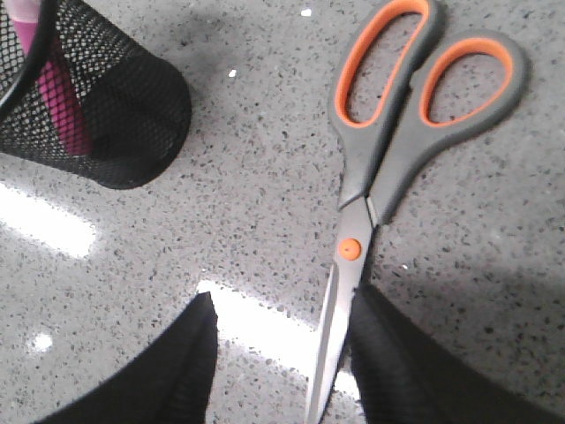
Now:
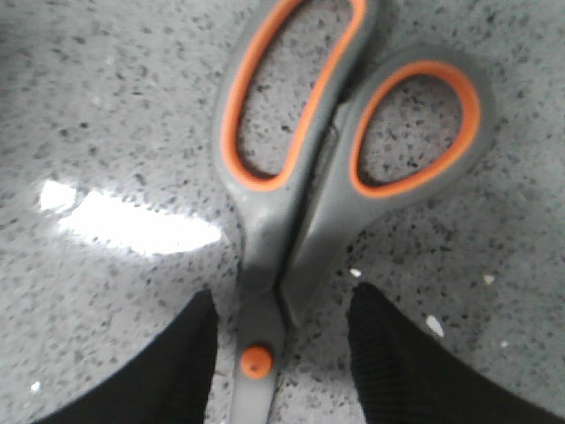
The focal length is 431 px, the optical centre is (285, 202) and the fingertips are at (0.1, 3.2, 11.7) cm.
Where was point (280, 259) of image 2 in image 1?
[369, 175]
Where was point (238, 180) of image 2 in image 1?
[344, 122]
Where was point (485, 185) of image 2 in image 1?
[531, 125]
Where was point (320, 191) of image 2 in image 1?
[399, 126]
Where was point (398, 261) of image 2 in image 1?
[462, 184]
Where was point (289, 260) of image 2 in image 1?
[375, 175]
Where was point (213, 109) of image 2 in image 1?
[332, 86]
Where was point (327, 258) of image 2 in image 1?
[403, 175]
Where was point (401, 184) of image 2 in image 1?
[458, 119]
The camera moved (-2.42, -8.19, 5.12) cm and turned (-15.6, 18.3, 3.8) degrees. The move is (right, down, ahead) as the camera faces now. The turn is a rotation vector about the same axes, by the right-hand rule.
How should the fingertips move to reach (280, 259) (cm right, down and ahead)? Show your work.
In image 1: (369, 175)
Lens distortion: small
With the camera's turn undone = (369, 175) rotated by (15.6, -18.3, -3.8) degrees = (224, 51)
Shift in y = 51 − 259 = -208 px
Pixels from centre = 51 − 202 = -151 px
Depth = (focal length × move down − pixels from centre × move ahead) / shift = (431 × (-8.19) − (-151) × 5.12) / (-208) = (-3529.89 − (-773.12)) / (-208) = -2756.77 / (-208) = 13.3 cm
Right of the camera = (x − centre x) × depth / focal length = (280 − 285) × 13.3 / 431 = -0.2 cm
Down from the camera = (y − centre y) × depth / focal length = (259 − 202) × 13.3 / 431 = 1.8 cm
From the fingertips = (right, down, depth) − fingertips = (-0.2, 1.8, 13.3) − (0.1, 3.2, 11.7) = (-0.3, -1.4, 1.6) cm
If I closed now, would that point be between the fingertips? no
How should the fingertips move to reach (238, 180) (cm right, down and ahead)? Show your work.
In image 1: (344, 122)
Lens distortion: small
With the camera's turn undone = (344, 122) rotated by (15.6, -18.3, -3.8) degrees = (193, -11)
Shift in y = -11 − 180 = -191 px
Pixels from centre = -11 − 202 = -213 px
Depth = (focal length × move down − pixels from centre × move ahead) / shift = (431 × (-8.19) − (-213) × 5.12) / (-191) = (-3529.89 − (-1090.56)) / (-191) = -2439.33 / (-191) = 12.8 cm
Right of the camera = (x − centre x) × depth / focal length = (238 − 285) × 12.8 / 431 = -1.4 cm
Down from the camera = (y − centre y) × depth / focal length = (180 − 202) × 12.8 / 431 = -0.7 cm
From the fingertips = (right, down, depth) − fingertips = (-1.4, -0.7, 12.8) − (0.1, 3.2, 11.7) = (-1.5, -3.9, 1.1) cm
If I closed now, would that point be between the fingertips? no
